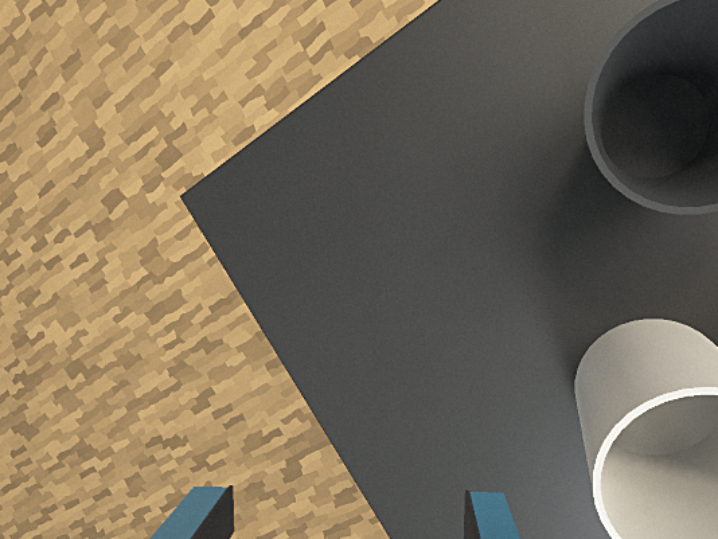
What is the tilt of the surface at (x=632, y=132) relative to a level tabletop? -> 0°.
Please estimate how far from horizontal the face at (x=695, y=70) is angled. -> 81°.
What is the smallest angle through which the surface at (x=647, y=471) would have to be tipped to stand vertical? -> 0°.
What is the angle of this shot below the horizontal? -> 70°.
